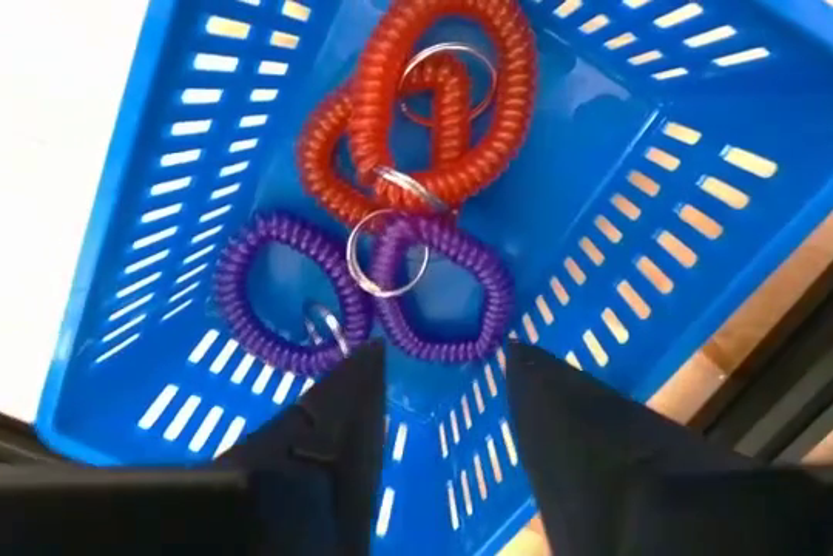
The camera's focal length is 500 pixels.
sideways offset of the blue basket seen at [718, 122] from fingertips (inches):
2.3 to the right
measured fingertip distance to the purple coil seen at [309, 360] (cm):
6.1
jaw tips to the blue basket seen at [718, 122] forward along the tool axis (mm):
19
